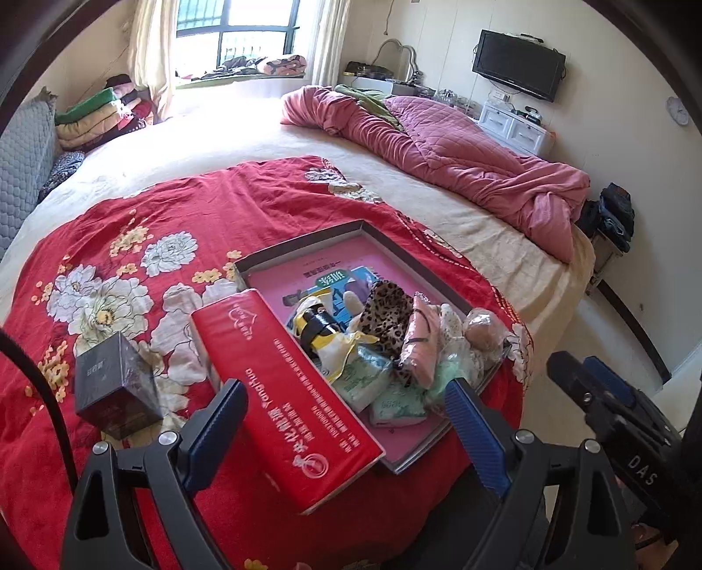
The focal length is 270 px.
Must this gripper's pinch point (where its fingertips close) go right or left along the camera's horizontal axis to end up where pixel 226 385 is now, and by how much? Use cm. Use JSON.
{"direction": "left", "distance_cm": 5.1}

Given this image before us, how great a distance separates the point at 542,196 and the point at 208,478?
2.872 ft

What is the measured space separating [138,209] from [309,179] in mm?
399

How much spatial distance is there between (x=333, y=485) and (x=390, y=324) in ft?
0.518

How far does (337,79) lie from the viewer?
2.247 m

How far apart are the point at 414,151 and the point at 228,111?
120.0 centimetres

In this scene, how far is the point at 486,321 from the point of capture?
0.856ft

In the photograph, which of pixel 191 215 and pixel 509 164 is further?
pixel 509 164

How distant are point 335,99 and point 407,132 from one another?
0.310 m

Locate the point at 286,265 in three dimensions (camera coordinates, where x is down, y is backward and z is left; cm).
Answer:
(-5.8, -36.5, 8.6)

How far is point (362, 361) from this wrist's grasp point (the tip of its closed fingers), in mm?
118

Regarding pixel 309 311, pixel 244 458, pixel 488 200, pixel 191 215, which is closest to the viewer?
pixel 244 458

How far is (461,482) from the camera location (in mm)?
223

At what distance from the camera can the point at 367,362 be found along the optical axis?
0.244 m

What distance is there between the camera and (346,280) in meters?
0.370

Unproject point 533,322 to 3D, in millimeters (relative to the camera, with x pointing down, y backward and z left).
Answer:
(27, -386, -319)

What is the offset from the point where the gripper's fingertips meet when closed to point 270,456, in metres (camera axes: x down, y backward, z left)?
(0.057, -0.012, 0.048)

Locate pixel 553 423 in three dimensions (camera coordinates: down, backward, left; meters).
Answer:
(0.479, -0.791, -0.845)

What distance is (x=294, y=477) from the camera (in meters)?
0.136

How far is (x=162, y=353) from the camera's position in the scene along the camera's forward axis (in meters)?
0.252

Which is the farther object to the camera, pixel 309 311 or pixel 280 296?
pixel 280 296

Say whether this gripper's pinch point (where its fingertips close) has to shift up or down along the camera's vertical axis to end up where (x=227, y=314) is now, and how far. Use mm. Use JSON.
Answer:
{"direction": "up", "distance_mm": 29}

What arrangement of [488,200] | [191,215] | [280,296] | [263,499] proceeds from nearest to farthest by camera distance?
[263,499], [280,296], [191,215], [488,200]

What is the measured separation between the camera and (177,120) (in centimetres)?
102.7

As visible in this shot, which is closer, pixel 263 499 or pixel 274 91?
pixel 263 499

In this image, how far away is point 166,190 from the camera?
1.543 feet

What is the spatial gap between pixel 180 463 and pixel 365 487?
198 millimetres
